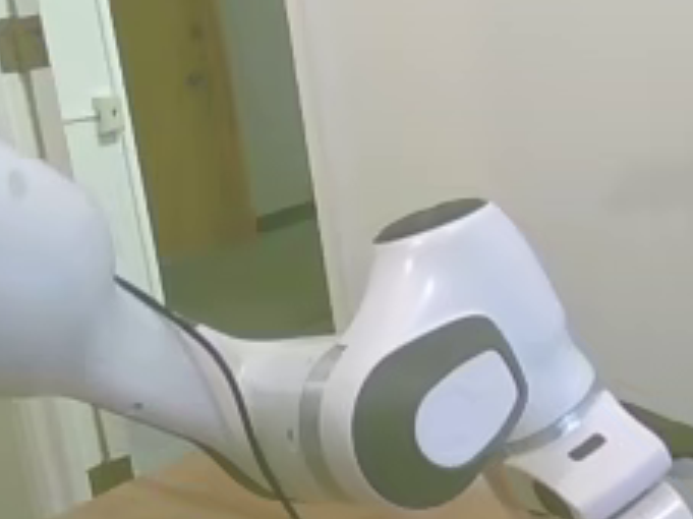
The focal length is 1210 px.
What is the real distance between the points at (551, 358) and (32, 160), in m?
0.302
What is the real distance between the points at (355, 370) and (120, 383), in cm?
12.3
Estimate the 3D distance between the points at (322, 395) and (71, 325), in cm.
15.6
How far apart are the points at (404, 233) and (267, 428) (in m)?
0.129
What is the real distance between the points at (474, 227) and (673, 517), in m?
0.187
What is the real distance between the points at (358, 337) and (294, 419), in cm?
5.6
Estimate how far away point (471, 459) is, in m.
0.608
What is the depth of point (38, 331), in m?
0.485
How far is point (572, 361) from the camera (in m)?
0.679
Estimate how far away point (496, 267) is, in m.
0.646
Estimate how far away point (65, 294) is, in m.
0.489
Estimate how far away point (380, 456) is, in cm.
59.1
